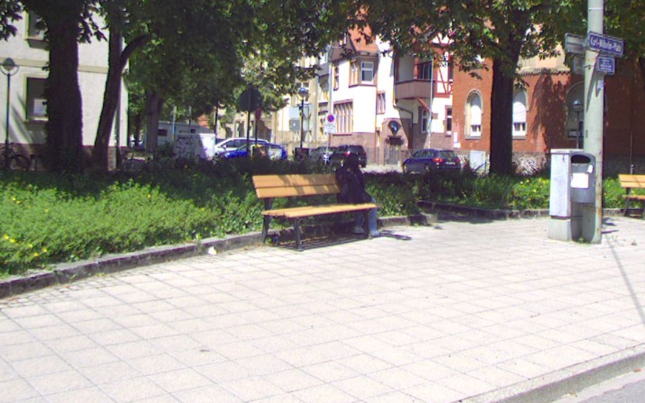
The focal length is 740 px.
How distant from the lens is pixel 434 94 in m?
54.8

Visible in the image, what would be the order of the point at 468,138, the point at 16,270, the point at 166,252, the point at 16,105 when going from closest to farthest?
the point at 16,270
the point at 166,252
the point at 16,105
the point at 468,138

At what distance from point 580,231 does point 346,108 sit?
5256cm

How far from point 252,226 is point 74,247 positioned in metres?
2.76

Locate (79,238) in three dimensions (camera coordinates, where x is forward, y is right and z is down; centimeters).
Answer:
(684, -226, 33)

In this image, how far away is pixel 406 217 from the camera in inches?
461

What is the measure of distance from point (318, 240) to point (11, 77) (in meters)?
21.4

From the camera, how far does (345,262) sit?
8045mm

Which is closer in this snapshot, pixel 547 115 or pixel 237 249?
pixel 237 249

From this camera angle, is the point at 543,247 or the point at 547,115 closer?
the point at 543,247

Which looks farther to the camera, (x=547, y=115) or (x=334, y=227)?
(x=547, y=115)

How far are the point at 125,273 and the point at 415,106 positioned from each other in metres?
52.6

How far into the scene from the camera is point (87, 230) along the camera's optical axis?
7.00 meters

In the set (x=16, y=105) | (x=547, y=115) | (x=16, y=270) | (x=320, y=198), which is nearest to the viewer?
(x=16, y=270)

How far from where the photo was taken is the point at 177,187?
1041 cm

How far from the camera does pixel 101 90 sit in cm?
2898

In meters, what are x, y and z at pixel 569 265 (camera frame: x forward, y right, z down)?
(8.70, 2.87, 0.71)

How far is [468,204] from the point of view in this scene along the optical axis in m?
14.5

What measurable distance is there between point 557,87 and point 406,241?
94.2ft

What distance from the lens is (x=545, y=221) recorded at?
42.6 ft

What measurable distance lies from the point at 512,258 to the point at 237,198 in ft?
11.6

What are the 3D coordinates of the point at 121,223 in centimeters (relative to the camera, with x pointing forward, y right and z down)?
(745, -204, 21)

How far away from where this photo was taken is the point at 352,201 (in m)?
9.98
